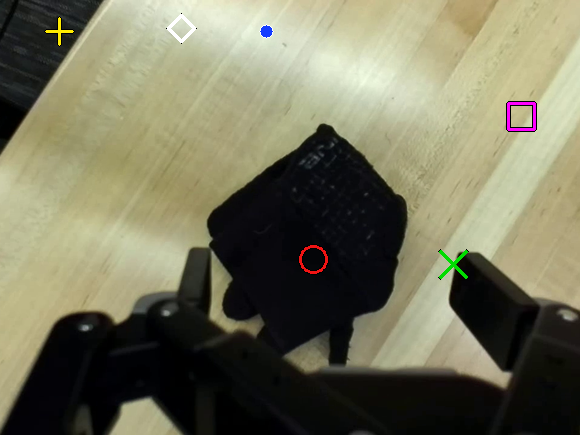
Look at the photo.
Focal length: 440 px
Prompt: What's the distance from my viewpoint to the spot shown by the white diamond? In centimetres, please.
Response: 27.3

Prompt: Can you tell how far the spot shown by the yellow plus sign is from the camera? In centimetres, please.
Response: 120.9

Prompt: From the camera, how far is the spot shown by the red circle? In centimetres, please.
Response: 24.1

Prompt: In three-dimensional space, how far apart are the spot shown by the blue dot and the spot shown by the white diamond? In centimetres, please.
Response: 5.3

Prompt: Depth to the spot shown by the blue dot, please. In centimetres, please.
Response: 27.6

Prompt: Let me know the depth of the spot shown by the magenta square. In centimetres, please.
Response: 28.1

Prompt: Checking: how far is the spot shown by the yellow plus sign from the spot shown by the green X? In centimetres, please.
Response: 132.2

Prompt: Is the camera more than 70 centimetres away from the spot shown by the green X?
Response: Nope.

